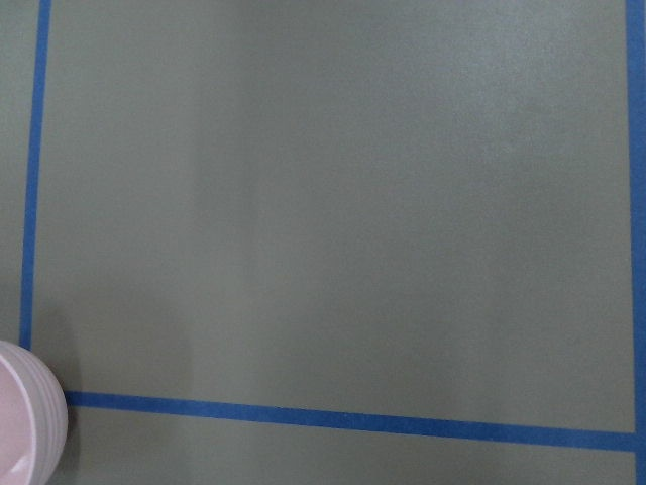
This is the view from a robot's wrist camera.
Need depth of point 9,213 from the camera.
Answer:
35 centimeters
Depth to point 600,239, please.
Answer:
26 centimeters
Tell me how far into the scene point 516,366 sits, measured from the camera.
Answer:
27 centimeters
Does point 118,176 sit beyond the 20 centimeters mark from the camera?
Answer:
Yes
